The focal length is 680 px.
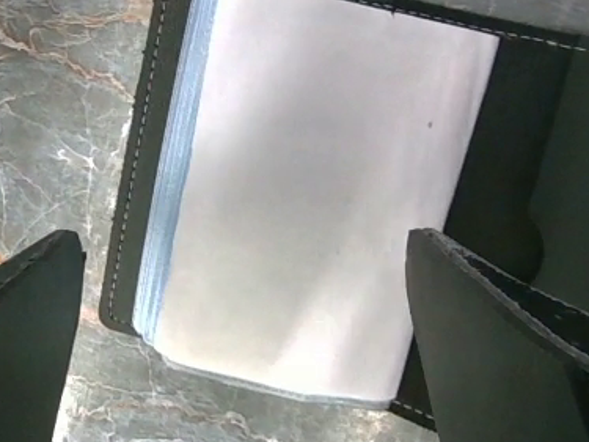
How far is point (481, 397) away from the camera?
10.7cm

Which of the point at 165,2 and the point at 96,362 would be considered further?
the point at 96,362

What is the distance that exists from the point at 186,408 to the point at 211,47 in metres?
0.11

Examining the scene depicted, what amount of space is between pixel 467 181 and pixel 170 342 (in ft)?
0.28

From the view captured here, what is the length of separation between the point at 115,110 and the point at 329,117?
0.203 ft

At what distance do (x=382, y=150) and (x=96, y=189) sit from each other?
0.08 metres

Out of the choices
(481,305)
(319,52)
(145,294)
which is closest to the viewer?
(481,305)

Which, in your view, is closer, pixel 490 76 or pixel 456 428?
pixel 456 428

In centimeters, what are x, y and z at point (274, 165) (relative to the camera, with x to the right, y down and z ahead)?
(-0.5, -1.3, 15.8)

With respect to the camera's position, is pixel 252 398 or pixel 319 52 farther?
pixel 252 398

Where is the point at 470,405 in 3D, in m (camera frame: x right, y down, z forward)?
(0.028, 0.029, 0.112)

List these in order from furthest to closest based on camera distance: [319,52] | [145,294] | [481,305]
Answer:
[145,294] → [319,52] → [481,305]

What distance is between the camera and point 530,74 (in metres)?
0.16

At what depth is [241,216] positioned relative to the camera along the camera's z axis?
16.3cm

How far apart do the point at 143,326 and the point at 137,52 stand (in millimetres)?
73

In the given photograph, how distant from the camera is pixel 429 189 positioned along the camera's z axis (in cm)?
16.4

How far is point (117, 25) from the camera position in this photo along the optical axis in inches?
6.83

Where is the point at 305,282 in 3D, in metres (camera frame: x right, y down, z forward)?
(0.002, 0.015, 0.167)

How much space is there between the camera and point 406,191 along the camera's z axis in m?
0.16

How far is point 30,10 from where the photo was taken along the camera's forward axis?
17.6cm

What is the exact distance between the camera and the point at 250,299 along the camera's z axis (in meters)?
0.17

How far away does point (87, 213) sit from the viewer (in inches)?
7.43

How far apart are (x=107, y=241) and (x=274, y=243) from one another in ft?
0.18
